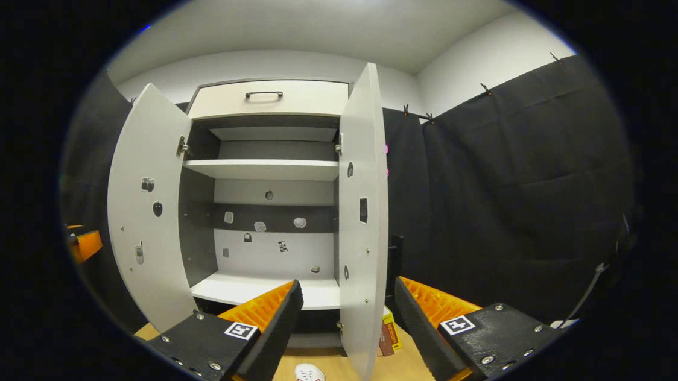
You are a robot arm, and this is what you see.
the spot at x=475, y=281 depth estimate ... 68.2 centimeters
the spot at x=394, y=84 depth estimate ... 180.2 centimeters
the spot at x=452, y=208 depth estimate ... 94.3 centimeters
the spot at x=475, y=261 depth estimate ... 72.4 centimeters
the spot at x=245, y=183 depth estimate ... 76.1 centimeters
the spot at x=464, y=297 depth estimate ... 70.1 centimeters
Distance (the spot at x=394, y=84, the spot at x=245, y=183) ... 198.1 centimeters
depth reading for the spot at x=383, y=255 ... 20.3 centimeters
